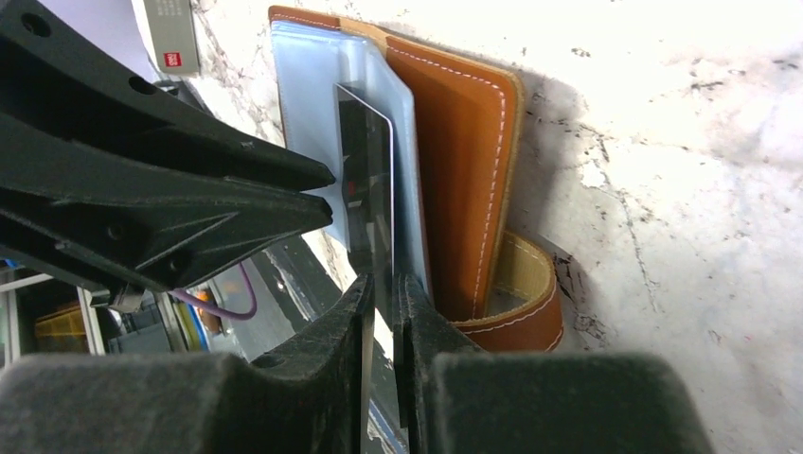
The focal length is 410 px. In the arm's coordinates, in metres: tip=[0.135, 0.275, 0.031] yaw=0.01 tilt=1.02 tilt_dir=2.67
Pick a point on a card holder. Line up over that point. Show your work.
Card holder: at (467, 94)
Where the gripper would land: (428, 263)
Gap right in the image ≈ 0.027 m
Gap up in the image ≈ 0.068 m
Image right, in the arm's axes = (cos(yaw), sin(yaw)) = (cos(0.01), sin(0.01)) = (1.000, 0.010)
Image up, in the arm's axes = (-sin(yaw), cos(yaw)) = (-0.010, 1.000)
Move = gap right × image right + gap up × image up = 0.027 × (1.000, 0.010) + 0.068 × (-0.010, 1.000) = (0.026, 0.068) m
New position = tip + move = (0.135, 0.275) + (0.026, 0.068) = (0.161, 0.343) m
Length of the move = √(0.026² + 0.068²) = 0.073 m
Lined up already (within 0.02 m)? 0.073 ≥ 0.02, so no
